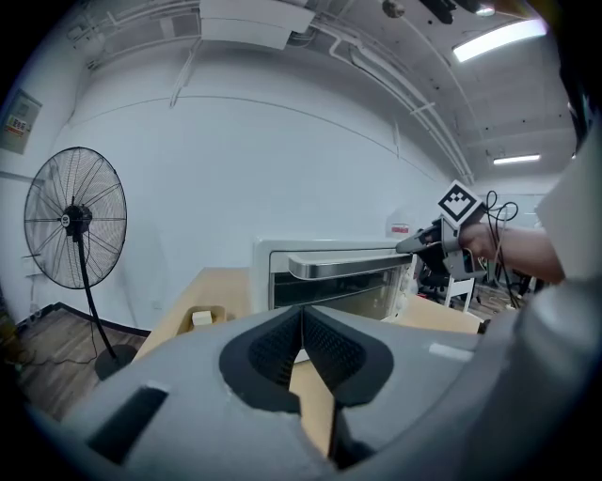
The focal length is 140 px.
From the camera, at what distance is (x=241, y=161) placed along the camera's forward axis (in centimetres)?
92.6

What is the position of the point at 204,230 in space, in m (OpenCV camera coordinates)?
(-0.666, -0.055, 0.869)

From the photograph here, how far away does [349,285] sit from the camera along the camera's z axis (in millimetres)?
299

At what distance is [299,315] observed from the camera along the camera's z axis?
0.100m

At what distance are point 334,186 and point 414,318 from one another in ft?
3.763

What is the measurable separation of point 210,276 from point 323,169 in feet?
3.891

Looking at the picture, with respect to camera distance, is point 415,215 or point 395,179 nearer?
point 395,179

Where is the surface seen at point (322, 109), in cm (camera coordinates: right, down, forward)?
(21.4, -133.3, 115.3)

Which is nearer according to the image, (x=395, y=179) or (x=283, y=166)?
(x=283, y=166)

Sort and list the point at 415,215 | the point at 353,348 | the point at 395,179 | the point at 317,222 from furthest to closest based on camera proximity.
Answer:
the point at 415,215 > the point at 395,179 > the point at 317,222 > the point at 353,348

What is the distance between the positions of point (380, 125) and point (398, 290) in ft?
7.248

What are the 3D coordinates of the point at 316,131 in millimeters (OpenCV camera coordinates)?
(142, -999, 1141)

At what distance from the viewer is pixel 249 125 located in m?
0.919

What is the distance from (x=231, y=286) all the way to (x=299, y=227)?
2.246ft

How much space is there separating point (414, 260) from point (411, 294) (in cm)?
38.1

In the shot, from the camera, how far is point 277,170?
1033 millimetres

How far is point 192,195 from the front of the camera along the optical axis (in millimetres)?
820

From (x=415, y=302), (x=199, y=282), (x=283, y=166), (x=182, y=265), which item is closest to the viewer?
(x=415, y=302)

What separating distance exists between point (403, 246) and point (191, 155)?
1292mm

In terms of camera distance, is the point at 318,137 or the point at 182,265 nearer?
the point at 182,265

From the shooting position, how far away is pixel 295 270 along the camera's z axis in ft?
0.565

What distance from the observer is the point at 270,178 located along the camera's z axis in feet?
3.338

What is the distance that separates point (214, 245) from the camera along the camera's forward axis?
90.3 cm
